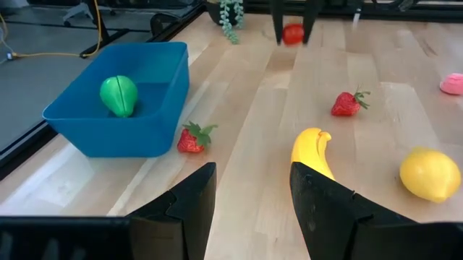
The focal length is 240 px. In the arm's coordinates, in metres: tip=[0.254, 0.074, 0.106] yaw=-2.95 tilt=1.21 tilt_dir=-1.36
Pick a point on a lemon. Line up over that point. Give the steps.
Lemon: pixel (430, 172)
Going straight down, the gripper lands: below the image
Error right in the image ~ 0.159 m
Error up in the image ~ 0.061 m
Image right, in the arm's axes = (cos(yaw), sin(yaw)) = (cos(-2.95), sin(-2.95)) = (-0.982, -0.190)
Image up, in the arm's axes = (-sin(yaw), cos(yaw)) = (0.190, -0.982)
Move = error right * image right + error up * image up = 0.159 * (-0.982, -0.190) + 0.061 * (0.190, -0.982) = (-0.145, -0.090) m
Target = tip + move = (0.254, 0.074) + (-0.145, -0.090) = (0.109, -0.016) m
Length of the move = sqrt((-0.145)**2 + (-0.090)**2) = 0.171 m
Lined up already (within 0.02 m)? 0.171 >= 0.02, so no
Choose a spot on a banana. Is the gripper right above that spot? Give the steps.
Banana: pixel (309, 147)
Going straight down, the gripper lands: below the image
Error right in the image ~ 0.062 m
Error up in the image ~ 0.098 m
Image right, in the arm's axes = (cos(yaw), sin(yaw)) = (cos(-2.95), sin(-2.95)) = (-0.982, -0.190)
Image up, in the arm's axes = (-sin(yaw), cos(yaw)) = (0.190, -0.982)
Move = error right * image right + error up * image up = 0.062 * (-0.982, -0.190) + 0.098 * (0.190, -0.982) = (-0.042, -0.108) m
Target = tip + move = (0.254, 0.074) + (-0.042, -0.108) = (0.212, -0.034) m
Length of the move = sqrt((-0.042)**2 + (-0.108)**2) = 0.116 m
Lined up (within 0.02 m)? 0.116 >= 0.02, so no
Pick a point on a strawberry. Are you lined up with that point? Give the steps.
Strawberry: pixel (195, 138)
Going straight down, the gripper lands: below the image
Error right in the image ~ -0.058 m
Error up in the image ~ 0.122 m
Image right, in the arm's axes = (cos(yaw), sin(yaw)) = (cos(-2.95), sin(-2.95)) = (-0.982, -0.190)
Image up, in the arm's axes = (-sin(yaw), cos(yaw)) = (0.190, -0.982)
Move = error right * image right + error up * image up = -0.058 * (-0.982, -0.190) + 0.122 * (0.190, -0.982) = (0.080, -0.109) m
Target = tip + move = (0.254, 0.074) + (0.080, -0.109) = (0.334, -0.035) m
Length of the move = sqrt(0.080**2 + (-0.109)**2) = 0.135 m
Lined up (within 0.02 m)? 0.135 >= 0.02, so no
